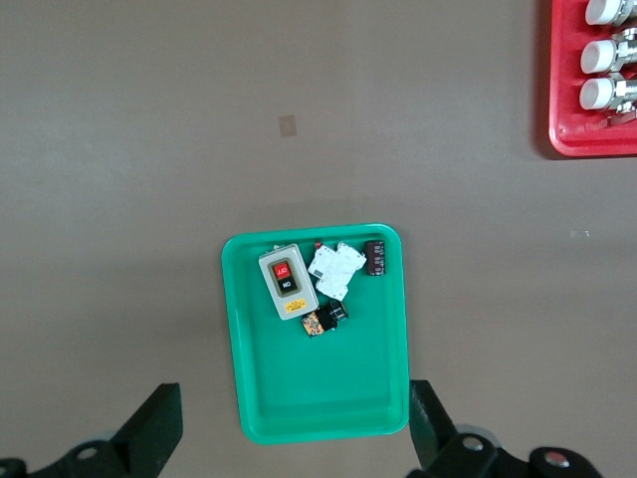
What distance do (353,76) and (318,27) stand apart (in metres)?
0.08

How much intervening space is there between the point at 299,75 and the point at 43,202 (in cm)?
42.9

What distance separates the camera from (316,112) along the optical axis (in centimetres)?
56.4

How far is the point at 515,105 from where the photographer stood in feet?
1.86

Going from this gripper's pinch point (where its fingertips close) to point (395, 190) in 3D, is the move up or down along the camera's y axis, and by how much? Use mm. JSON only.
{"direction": "up", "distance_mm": 141}

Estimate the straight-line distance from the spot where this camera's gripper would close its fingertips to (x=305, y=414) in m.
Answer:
0.51

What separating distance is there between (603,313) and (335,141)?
19.82 inches

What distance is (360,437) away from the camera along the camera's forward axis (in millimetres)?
633

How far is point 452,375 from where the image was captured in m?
0.62

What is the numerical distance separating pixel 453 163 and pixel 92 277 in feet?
1.90

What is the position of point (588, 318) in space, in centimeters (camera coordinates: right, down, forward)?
(42.6, 12.0, 61.0)

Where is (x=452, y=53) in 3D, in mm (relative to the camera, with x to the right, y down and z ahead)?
(190, -276, 556)

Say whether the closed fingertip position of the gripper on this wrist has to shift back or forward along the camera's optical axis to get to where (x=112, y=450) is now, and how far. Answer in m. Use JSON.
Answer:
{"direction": "back", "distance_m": 0.058}

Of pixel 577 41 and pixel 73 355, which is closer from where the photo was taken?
pixel 577 41

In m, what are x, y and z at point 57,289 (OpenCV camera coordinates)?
(-0.412, 0.072, 0.595)

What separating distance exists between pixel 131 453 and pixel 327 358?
51.6cm

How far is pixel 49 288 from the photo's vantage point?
59.5 cm

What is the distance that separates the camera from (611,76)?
546 millimetres

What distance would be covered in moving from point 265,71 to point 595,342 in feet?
2.19

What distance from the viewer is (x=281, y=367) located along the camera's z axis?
61.2 cm

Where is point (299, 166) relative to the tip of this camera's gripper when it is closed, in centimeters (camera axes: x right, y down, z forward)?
(-2.3, -17.6, 41.0)

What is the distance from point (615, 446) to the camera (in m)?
0.64

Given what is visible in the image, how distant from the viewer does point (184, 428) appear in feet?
2.06

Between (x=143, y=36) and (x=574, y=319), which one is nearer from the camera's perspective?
(x=143, y=36)
